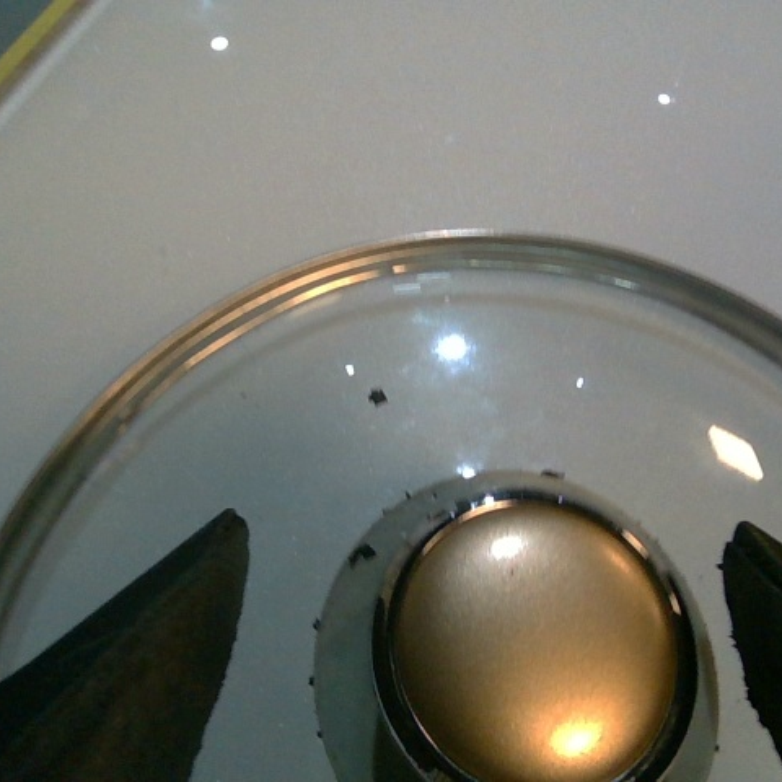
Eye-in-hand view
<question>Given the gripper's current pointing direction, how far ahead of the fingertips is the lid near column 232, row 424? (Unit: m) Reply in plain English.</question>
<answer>The along-axis distance from the fingertips to the lid near column 232, row 424 works out to 0.071 meters.</answer>
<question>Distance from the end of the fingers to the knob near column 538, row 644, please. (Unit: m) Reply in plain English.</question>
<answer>From the end effector fingertips to the knob near column 538, row 644 it is 0.021 meters.</answer>
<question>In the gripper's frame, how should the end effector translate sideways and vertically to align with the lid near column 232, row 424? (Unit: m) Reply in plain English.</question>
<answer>The alignment correction needed for the lid near column 232, row 424 in the gripper frame is 0.060 meters to the left and 0.024 meters down.</answer>
